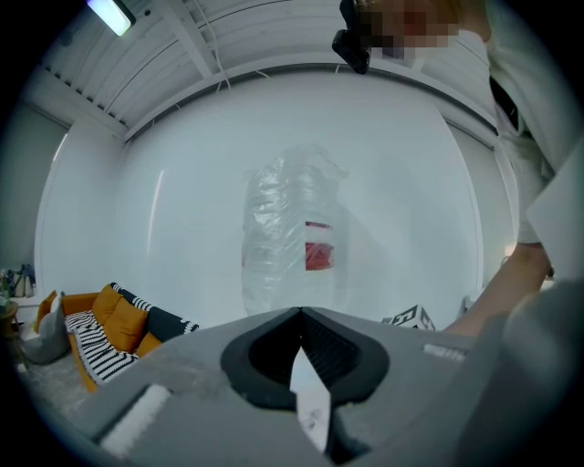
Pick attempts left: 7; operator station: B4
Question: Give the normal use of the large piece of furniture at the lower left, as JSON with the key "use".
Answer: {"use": "sitting"}

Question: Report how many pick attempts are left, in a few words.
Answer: 7 attempts

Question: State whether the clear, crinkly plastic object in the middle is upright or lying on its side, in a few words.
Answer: upright

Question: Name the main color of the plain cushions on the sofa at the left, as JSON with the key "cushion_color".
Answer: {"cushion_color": "orange"}

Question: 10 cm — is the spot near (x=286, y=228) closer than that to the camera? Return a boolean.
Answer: false

